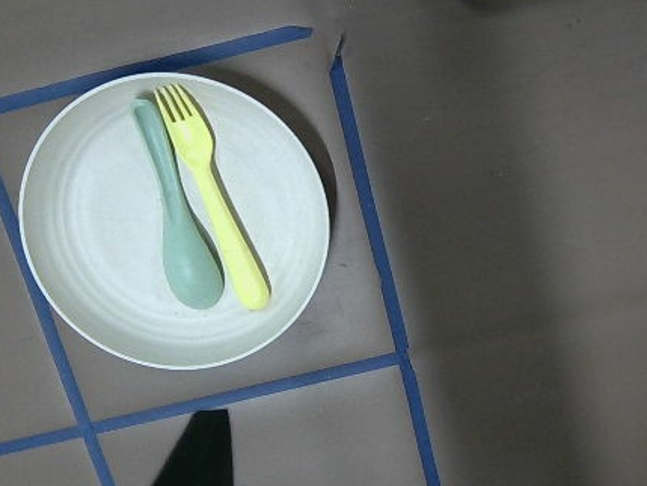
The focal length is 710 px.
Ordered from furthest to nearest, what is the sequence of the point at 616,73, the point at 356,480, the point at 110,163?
1. the point at 356,480
2. the point at 110,163
3. the point at 616,73

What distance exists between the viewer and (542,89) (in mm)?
460

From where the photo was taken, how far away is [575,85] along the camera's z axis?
0.458 m

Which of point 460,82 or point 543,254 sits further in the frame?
point 543,254

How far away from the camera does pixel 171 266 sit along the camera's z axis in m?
0.499

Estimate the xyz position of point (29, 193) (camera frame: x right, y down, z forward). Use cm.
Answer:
(-19.2, -3.3, 47.9)

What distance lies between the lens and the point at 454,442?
54.6 centimetres

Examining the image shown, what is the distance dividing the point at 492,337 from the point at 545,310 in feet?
0.143

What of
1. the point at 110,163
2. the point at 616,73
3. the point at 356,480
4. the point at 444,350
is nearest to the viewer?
the point at 616,73

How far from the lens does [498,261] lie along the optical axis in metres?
0.499

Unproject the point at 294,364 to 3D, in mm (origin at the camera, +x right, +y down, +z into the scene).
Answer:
(-21, 90, 533)

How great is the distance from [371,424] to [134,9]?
341 millimetres

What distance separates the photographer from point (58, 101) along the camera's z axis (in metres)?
0.482

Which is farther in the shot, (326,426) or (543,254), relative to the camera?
(326,426)

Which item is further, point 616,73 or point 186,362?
point 186,362

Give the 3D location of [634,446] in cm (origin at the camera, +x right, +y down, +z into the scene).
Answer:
(24.1, 15.8, 54.0)

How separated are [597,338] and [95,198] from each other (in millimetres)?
374

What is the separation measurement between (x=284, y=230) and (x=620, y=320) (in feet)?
0.836

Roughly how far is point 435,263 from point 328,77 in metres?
0.151

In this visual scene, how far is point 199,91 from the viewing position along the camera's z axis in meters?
0.463

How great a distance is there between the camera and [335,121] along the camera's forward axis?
18.73 inches

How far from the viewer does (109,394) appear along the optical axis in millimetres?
548

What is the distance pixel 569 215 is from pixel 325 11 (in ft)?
0.719
